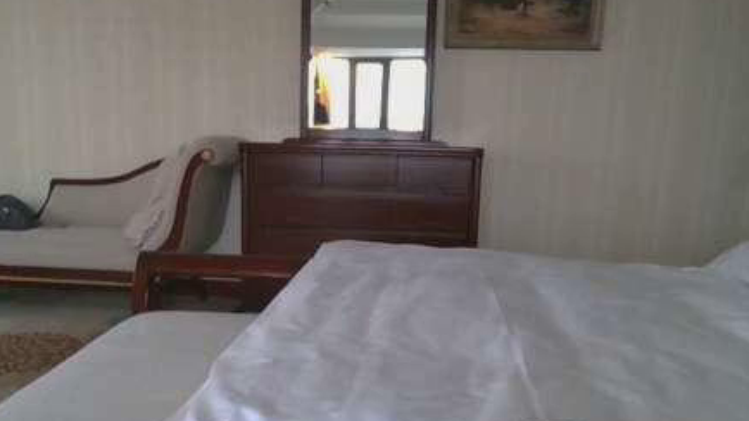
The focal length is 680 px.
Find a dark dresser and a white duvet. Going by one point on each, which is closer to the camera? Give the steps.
Dark dresser: at (313, 194), depth ≈ 325.8 cm
White duvet: at (401, 361), depth ≈ 90.5 cm
Depths: 90.5 < 325.8
Closer: white duvet
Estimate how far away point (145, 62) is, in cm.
363.1
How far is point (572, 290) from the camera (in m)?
1.32
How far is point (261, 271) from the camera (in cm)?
181.7
